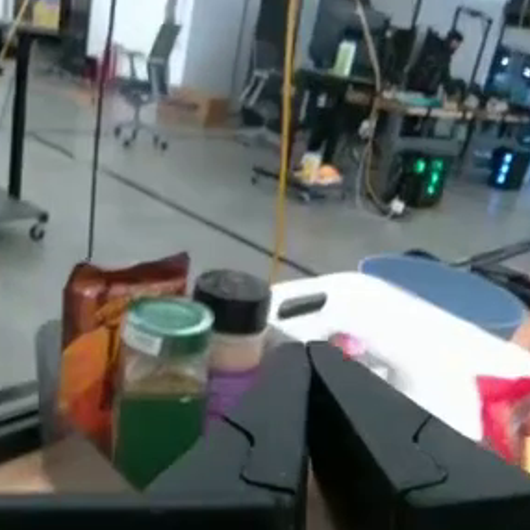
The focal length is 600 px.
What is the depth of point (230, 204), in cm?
403.2
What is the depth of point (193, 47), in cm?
565.7
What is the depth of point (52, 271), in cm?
259.3
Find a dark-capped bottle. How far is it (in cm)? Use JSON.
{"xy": [234, 306], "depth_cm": 32.4}
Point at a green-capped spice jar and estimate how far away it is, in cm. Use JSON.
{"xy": [164, 371], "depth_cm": 28.6}
